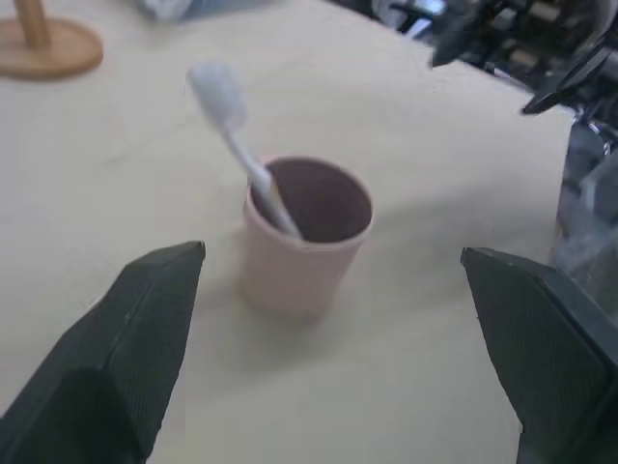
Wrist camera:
Estimate the true distance between point column 167, row 32 and point column 102, row 57.

Around 10.6 cm

Point column 140, row 444 vs point column 524, row 27: is the first one farther from the camera? Reply YES or NO.

NO

How far apart, point to point, are point column 336, row 248 and point column 524, row 27?

Around 20.7 cm

depth of point column 333, row 326

Around 27.1 cm

Give the depth of point column 336, row 248 relative to the camera.

Around 22.3 cm

what is distance of point column 176, row 366 to the camera

Around 8.0 cm

Can you tell how far point column 102, row 57 is from the camera?

Around 44.7 cm

